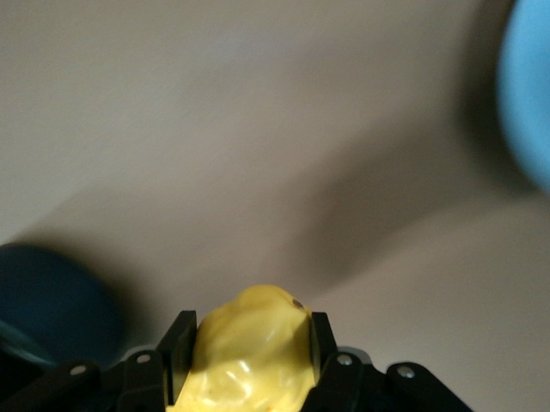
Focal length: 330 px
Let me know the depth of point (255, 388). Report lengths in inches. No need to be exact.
5

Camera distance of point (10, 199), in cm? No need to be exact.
28

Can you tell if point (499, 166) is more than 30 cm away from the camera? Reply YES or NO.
NO

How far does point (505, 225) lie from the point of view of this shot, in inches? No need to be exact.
9

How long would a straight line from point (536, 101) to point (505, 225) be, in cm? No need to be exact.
9

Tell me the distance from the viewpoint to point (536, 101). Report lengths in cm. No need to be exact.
20

